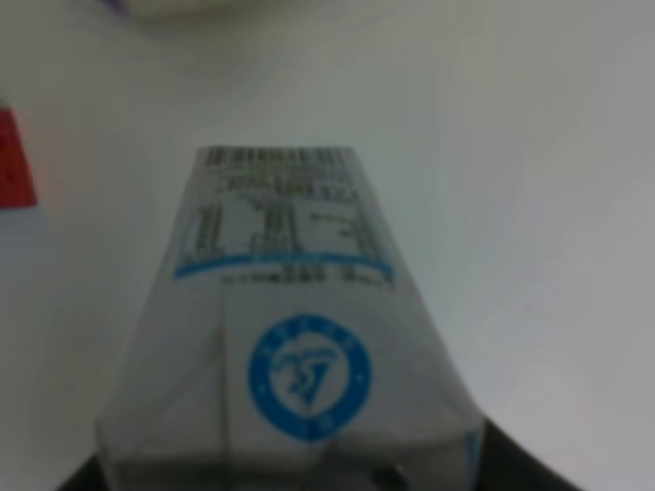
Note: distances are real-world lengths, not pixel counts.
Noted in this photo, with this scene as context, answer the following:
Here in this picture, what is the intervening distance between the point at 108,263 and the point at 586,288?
27.1 centimetres

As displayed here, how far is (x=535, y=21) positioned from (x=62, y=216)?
0.28 meters

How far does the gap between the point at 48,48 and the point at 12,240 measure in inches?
4.39

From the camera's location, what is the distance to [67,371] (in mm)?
379

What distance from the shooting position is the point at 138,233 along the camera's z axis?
36.4cm

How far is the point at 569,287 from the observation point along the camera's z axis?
0.35 meters

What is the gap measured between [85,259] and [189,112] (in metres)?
0.11

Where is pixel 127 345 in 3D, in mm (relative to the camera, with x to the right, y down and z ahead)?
(-122, 51, 374)

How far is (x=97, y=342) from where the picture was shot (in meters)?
0.38

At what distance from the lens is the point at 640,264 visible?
345 mm

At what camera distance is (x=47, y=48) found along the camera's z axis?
35.2 cm

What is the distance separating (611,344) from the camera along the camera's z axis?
0.35 m

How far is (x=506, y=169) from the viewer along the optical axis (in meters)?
0.34

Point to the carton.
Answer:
[297,338]

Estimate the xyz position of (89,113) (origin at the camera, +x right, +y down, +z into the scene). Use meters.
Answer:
(-0.137, -0.082, 0.355)
